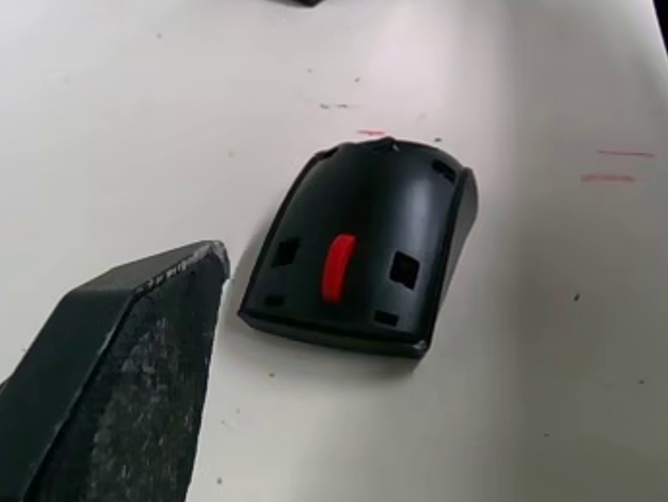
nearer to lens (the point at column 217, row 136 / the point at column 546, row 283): The point at column 546, row 283.
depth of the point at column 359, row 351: 8.8in.
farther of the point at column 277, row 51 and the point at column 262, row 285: The point at column 277, row 51.
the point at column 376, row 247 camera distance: 8.8in.
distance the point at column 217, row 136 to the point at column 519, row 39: 6.8in.
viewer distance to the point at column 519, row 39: 15.4in.
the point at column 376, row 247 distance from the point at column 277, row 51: 8.0in.
